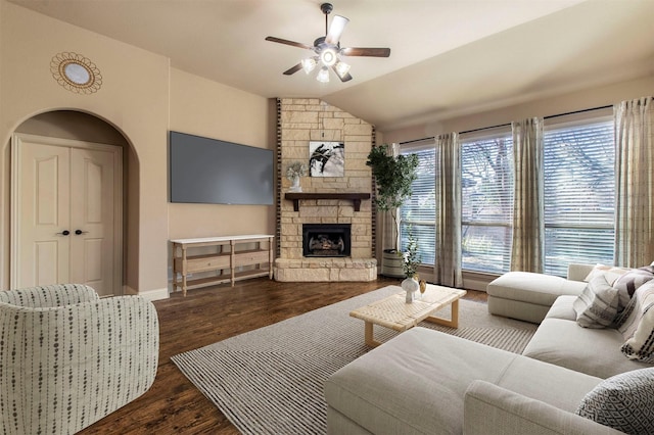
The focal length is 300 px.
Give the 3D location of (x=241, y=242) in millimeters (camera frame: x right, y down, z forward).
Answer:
(-1433, 421, 4984)

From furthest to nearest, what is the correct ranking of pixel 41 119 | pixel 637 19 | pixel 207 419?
pixel 41 119, pixel 637 19, pixel 207 419

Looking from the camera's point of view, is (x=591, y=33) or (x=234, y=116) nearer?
(x=591, y=33)

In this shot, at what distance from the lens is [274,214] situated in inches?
217

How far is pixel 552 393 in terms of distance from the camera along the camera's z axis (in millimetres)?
1171

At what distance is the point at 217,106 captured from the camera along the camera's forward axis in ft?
15.6

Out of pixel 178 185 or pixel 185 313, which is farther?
pixel 178 185

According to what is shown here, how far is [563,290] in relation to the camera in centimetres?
284

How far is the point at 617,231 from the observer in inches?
134

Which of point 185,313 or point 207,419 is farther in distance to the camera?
point 185,313

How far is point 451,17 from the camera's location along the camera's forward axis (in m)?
3.02

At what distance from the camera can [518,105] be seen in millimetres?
4191

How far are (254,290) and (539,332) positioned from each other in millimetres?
3490

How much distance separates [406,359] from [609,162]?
3929 millimetres

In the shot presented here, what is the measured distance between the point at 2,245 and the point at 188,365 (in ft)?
8.18

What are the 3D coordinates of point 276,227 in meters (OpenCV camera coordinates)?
(-0.93, 0.18, 5.44)

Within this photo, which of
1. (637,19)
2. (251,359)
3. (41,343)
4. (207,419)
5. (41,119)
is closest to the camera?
(41,343)

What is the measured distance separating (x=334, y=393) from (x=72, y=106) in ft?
13.1

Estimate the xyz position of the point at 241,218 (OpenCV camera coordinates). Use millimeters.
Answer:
(-1479, 9, 5145)

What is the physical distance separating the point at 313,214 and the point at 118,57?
3.47m

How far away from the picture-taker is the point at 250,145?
520 centimetres

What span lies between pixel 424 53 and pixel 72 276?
5.29 meters

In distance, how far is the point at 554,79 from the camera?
368 centimetres
